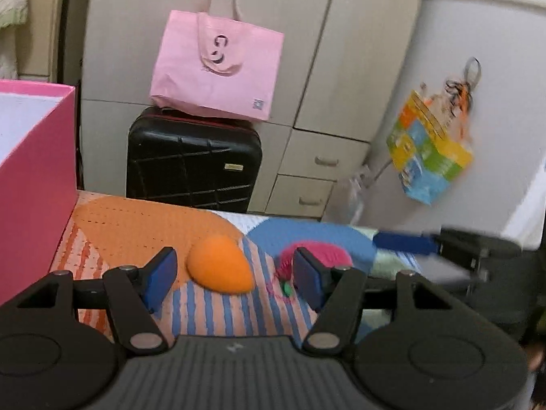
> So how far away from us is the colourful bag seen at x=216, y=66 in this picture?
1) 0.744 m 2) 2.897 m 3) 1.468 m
1) 0.744 m
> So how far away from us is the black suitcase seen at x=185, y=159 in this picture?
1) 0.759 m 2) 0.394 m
1) 0.759 m
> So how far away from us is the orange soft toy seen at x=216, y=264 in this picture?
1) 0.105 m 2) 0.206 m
2) 0.206 m
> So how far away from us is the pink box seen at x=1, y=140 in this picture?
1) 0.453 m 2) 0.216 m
2) 0.216 m
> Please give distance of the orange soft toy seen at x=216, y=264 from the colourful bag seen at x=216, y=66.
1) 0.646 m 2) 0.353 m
1) 0.646 m
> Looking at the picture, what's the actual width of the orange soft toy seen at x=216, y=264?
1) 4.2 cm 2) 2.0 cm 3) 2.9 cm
1) 4.2 cm
